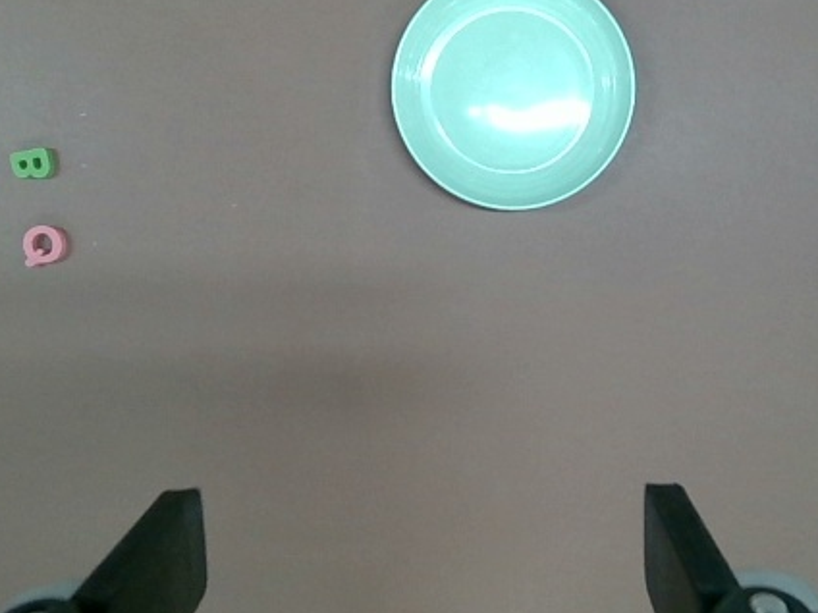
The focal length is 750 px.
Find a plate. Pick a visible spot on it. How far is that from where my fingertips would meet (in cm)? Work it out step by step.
Where the fingertips would meet: at (424, 498), depth ≈ 16.4 cm
Plate: at (514, 78), depth ≈ 62.4 cm
Ahead = object depth − fingertip depth = 62.4 − 16.4 = 46.0 cm
Right of the fingertips ≈ 4.5 cm
Down from the fingertips ≈ -18.4 cm
Total distance = √(ahead² + right² + down²) = √(46.0² + 4.5² + (-18.4)²) = 49.7 cm
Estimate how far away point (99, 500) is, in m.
0.641
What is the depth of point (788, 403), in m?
0.647
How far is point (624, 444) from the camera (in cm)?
64.6
